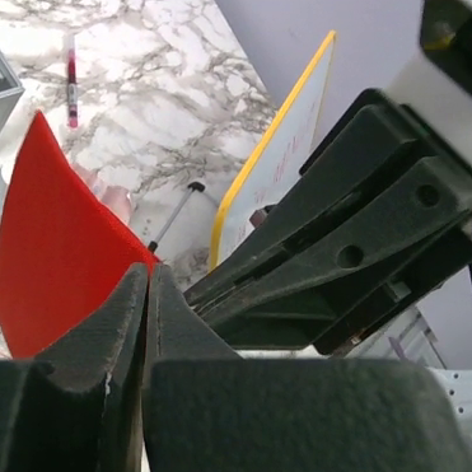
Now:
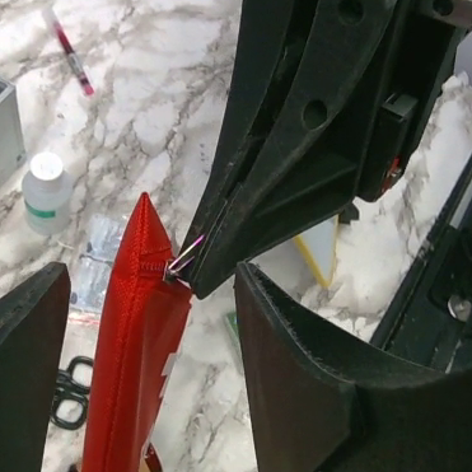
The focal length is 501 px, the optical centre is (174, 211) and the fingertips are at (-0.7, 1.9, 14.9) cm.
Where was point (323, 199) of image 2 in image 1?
[287, 330]
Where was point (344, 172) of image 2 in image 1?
[322, 317]
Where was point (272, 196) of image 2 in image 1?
[268, 304]
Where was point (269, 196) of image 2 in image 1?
[269, 302]
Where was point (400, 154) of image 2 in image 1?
[369, 327]
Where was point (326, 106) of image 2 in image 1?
[363, 255]
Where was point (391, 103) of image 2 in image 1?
[392, 283]
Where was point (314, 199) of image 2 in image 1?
[280, 325]
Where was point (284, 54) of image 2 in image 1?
[346, 197]
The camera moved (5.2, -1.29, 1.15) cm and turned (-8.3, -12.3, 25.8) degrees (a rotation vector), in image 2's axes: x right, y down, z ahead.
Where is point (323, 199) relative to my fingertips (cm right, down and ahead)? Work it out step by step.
Same point in image 1: (287, 330)
Lens distortion: small
Corrected for the turn = (287, 330) rotated by (8.3, 12.3, -25.8) degrees = (430, 175)
Disparity in x = 430 - 323 = 107 px
Pixels from centre = 430 - 174 = 256 px
Depth = (focal length * move right - pixels from centre * move ahead) / disparity = (501 * 5.2 - 256 * 1.15) / 107 = (2605.2 - 294.4) / 107 = 2310.8 / 107 = 21.6 cm
Right of the camera = (x - centre x) * depth / focal length = (323 - 174) * 21.6 / 501 = 6.4 cm
Down from the camera = (y - centre y) * depth / focal length = (199 - 211) * 21.6 / 501 = -0.5 cm
From the fingertips = (right, down, depth) - fingertips = (6.4, -0.5, 21.6) - (-0.7, 1.9, 14.9) = (7.1, -2.4, 6.7) cm
Between the fingers? no
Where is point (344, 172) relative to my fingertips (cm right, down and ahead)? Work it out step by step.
Same point in image 1: (322, 317)
Lens distortion: small
Corrected for the turn = (322, 317) rotated by (8.3, 12.3, -25.8) degrees = (462, 145)
Disparity in x = 462 - 344 = 118 px
Pixels from centre = 462 - 174 = 288 px
Depth = (focal length * move right - pixels from centre * move ahead) / disparity = (501 * 5.2 - 288 * 1.15) / 118 = (2605.2 - 331.2) / 118 = 2274 / 118 = 19.3 cm
Right of the camera = (x - centre x) * depth / focal length = (344 - 174) * 19.3 / 501 = 6.5 cm
Down from the camera = (y - centre y) * depth / focal length = (172 - 211) * 19.3 / 501 = -1.5 cm
From the fingertips = (right, down, depth) - fingertips = (6.5, -1.5, 19.3) - (-0.7, 1.9, 14.9) = (7.2, -3.4, 4.4) cm
Between the fingers? no
